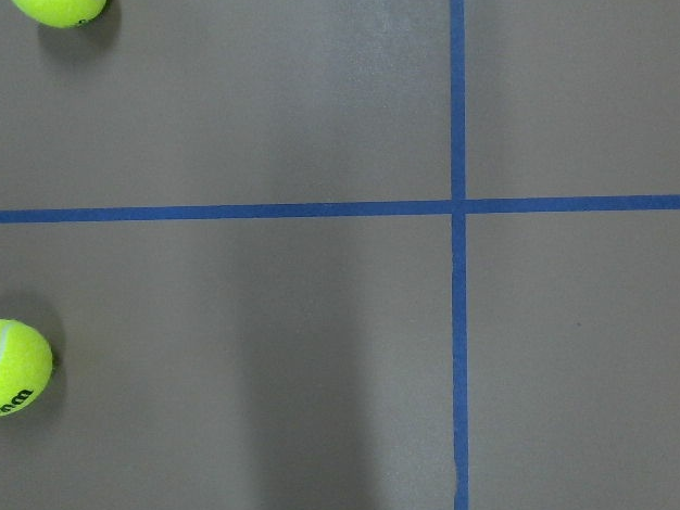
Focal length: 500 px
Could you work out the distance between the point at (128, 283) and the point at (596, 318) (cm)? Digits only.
34.6
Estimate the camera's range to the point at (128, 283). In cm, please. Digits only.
38.7
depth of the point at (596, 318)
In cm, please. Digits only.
35.2
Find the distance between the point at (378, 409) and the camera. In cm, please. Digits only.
36.9
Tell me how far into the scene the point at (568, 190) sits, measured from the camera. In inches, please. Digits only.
13.9
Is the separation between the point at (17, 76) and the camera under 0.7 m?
yes
